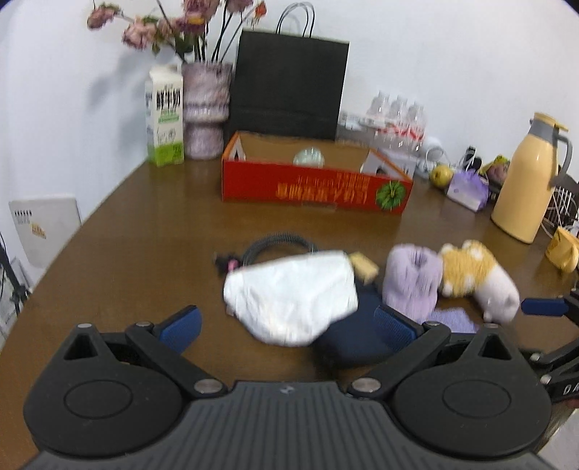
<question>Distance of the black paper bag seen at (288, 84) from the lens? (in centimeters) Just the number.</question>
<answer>54.7</answer>
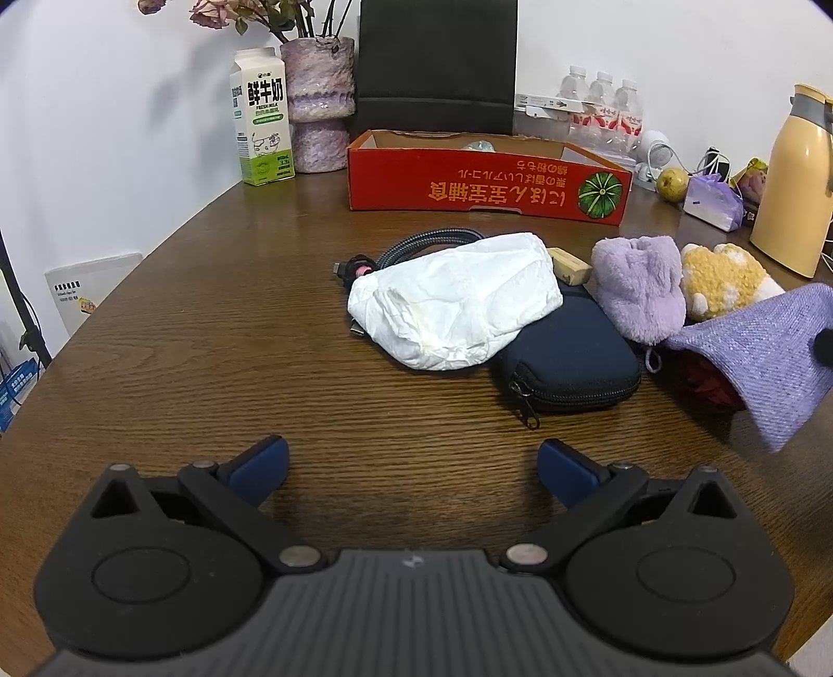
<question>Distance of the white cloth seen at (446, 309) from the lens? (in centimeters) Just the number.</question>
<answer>19.6</answer>
